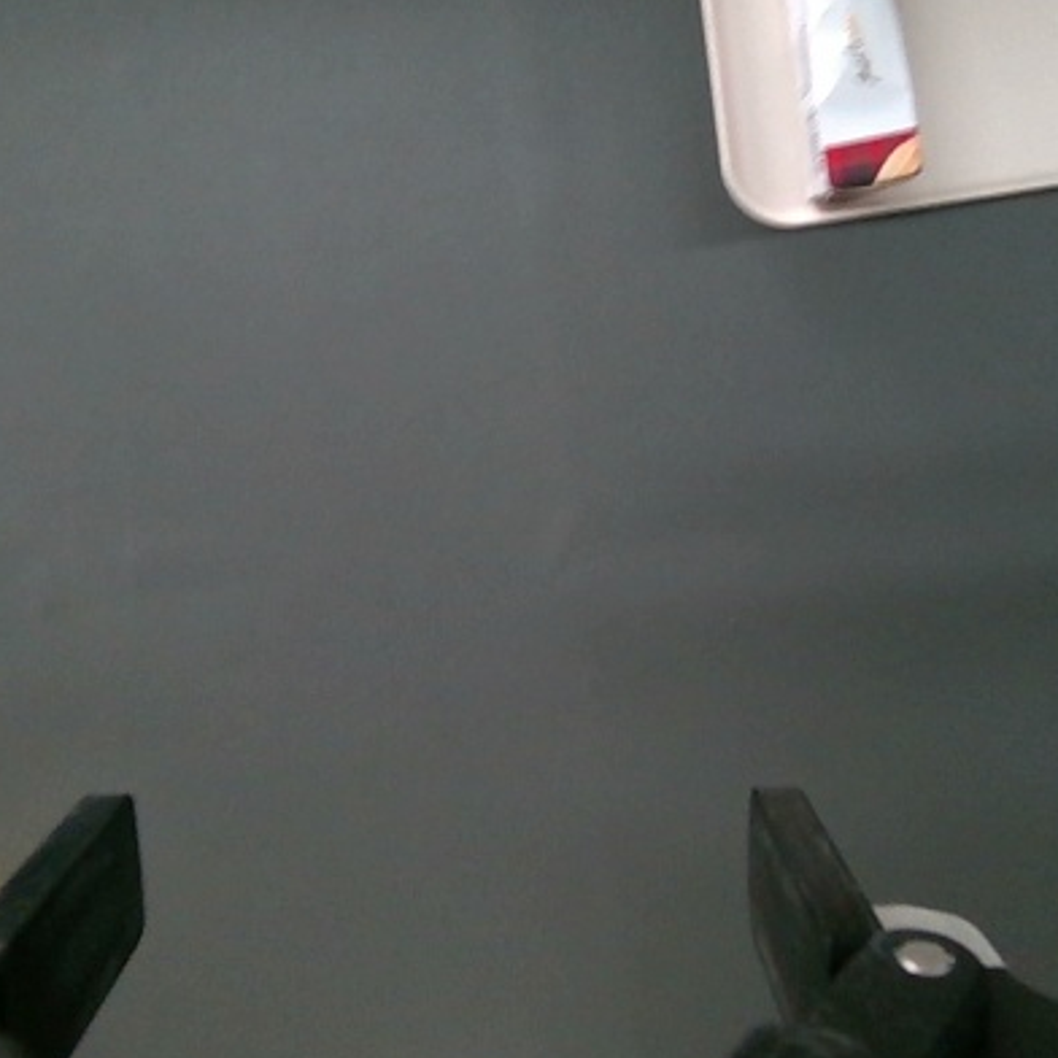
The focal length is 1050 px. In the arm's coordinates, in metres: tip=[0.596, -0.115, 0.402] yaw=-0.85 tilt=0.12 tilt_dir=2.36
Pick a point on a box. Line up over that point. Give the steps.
Box: at (851, 14)
Where the gripper would land: (572, 430)
Gap right in the image ≈ 0.128 m
Gap up in the image ≈ 0.195 m
Image right, in the arm's axes = (cos(yaw), sin(yaw)) = (cos(-0.85), sin(-0.85)) = (0.660, -0.751)
Image up, in the arm's axes = (-sin(yaw), cos(yaw)) = (0.751, 0.660)
Move = gap right · image right + gap up · image up = 0.128 · (0.660, -0.751) + 0.195 · (0.751, 0.660) = (0.231, 0.033) m
New position = tip + move = (0.596, -0.115) + (0.231, 0.033) = (0.827, -0.082) m
Length of the move = √(0.231² + 0.033²) = 0.233 m
Already lined up (within 0.02 m)? 0.233 ≥ 0.02, so no
